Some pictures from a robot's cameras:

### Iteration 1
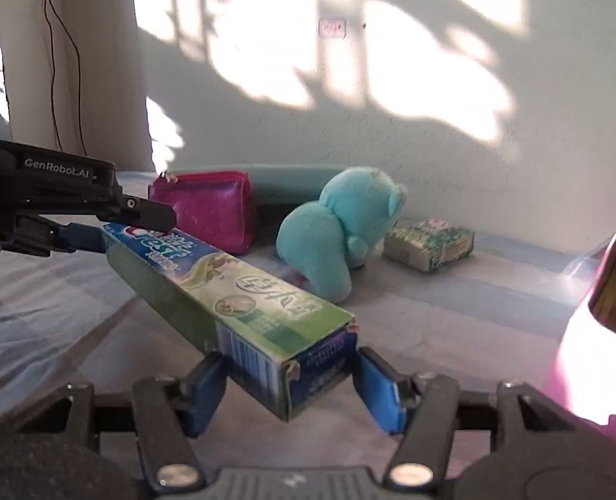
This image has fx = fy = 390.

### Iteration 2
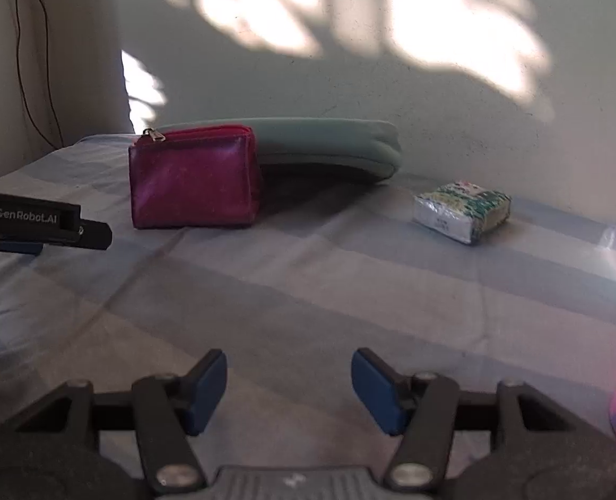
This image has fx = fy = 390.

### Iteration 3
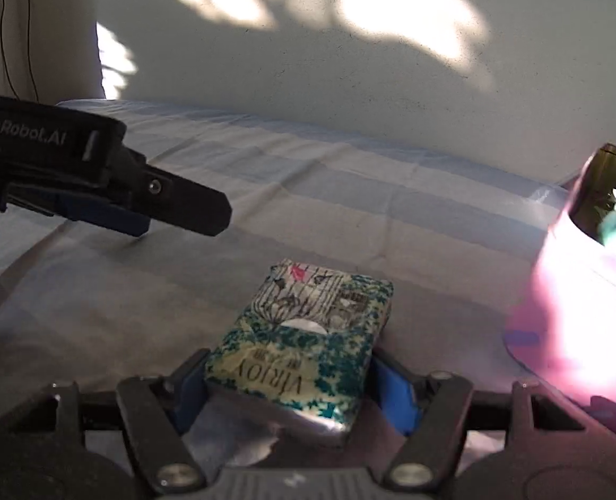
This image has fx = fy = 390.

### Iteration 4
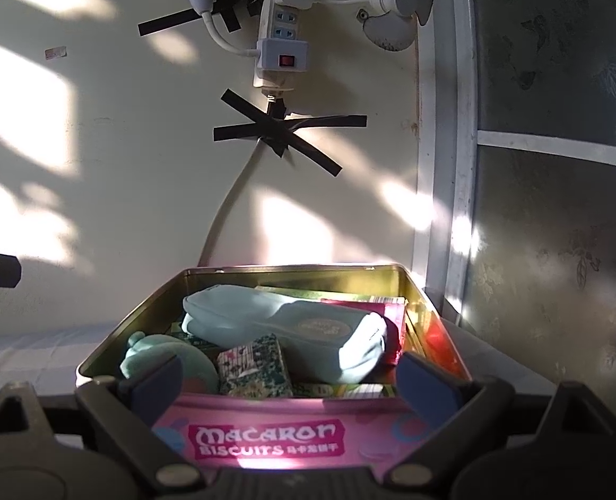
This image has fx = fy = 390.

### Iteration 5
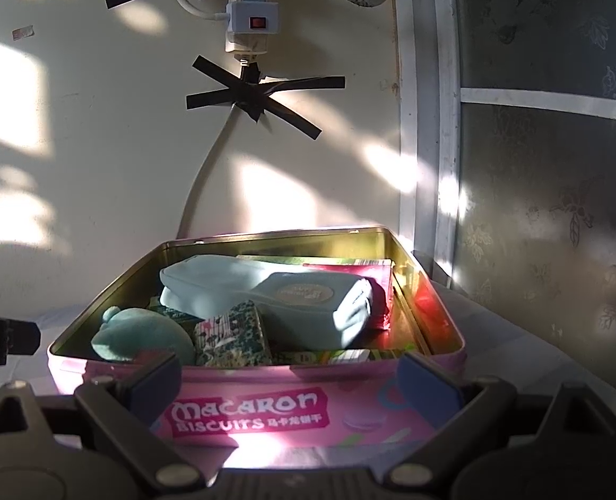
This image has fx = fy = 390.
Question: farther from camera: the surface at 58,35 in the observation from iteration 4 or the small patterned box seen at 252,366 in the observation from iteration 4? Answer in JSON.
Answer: {"answer": "surface at 58,35 in the observation from iteration 4"}

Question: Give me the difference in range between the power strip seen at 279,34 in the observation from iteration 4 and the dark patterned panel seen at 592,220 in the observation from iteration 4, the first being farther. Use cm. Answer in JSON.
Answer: {"answer_cm": 7.1}

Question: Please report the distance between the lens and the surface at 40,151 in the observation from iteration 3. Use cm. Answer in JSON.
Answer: {"answer_cm": 7.8}

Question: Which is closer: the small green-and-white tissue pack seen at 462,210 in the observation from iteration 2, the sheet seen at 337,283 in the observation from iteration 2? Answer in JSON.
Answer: {"answer": "sheet"}

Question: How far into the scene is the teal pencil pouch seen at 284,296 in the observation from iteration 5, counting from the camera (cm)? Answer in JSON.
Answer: {"answer_cm": 35.1}

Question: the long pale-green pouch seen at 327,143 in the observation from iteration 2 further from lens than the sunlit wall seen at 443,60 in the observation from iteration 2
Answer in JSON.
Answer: {"answer": false}

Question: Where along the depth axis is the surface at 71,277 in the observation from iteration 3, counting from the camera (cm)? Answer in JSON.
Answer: {"answer_cm": 19.7}

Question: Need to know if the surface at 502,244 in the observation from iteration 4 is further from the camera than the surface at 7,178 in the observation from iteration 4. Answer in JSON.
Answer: {"answer": true}

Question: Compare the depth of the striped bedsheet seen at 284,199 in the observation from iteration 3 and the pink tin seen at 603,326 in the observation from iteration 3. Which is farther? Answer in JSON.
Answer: {"answer": "striped bedsheet"}

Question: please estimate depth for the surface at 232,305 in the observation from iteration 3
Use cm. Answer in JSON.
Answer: {"answer_cm": 18.8}

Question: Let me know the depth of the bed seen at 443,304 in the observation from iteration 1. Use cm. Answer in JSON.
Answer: {"answer_cm": 28.0}

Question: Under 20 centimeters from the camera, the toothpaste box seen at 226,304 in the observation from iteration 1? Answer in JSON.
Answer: {"answer": true}

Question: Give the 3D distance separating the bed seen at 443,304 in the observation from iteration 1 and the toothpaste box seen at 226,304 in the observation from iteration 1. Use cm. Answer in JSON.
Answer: {"answer_cm": 19.5}

